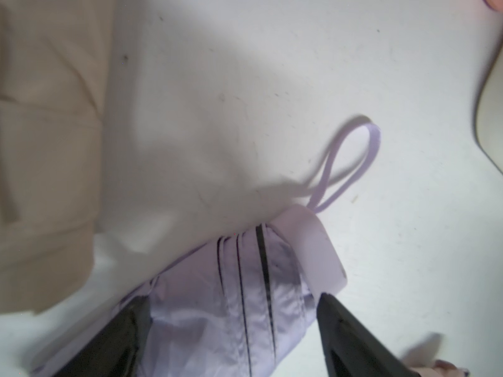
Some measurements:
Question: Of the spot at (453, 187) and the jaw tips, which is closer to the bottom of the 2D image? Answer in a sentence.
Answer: The jaw tips are closer to the bottom edge than the spot at (453, 187).

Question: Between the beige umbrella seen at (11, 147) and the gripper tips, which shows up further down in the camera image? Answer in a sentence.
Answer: The gripper tips are further down in the camera image.

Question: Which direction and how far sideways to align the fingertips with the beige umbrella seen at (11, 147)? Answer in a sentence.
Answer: Taken left-right from the claw, the beige umbrella seen at (11, 147) is located 0.05m to the left.

